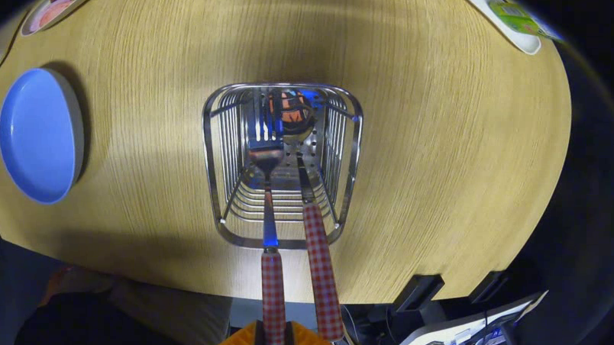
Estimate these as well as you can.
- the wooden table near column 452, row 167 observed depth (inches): 9
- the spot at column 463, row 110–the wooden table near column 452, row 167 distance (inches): 3
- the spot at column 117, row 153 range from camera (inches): 8
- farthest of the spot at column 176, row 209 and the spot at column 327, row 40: spot at column 176, row 209
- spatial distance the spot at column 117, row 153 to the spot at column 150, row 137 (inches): 2
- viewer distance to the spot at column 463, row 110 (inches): 8
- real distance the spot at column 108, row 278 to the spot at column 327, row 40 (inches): 19
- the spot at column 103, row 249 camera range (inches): 10
